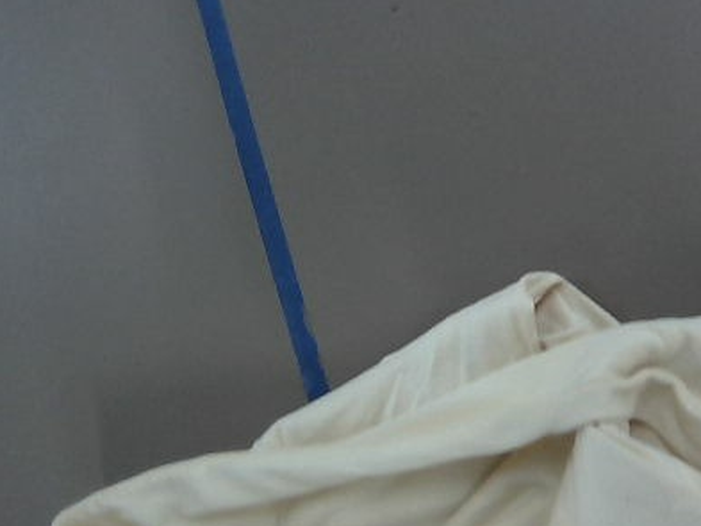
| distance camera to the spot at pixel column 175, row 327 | 34.0 cm |
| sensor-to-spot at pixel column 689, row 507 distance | 23.8 cm |
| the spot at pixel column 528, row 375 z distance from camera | 26.3 cm |
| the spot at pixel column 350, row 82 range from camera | 30.7 cm |
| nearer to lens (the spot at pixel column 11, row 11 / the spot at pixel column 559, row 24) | The spot at pixel column 559, row 24 |
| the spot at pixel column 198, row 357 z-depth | 33.5 cm |
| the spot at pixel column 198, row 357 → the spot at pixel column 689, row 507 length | 19.0 cm |
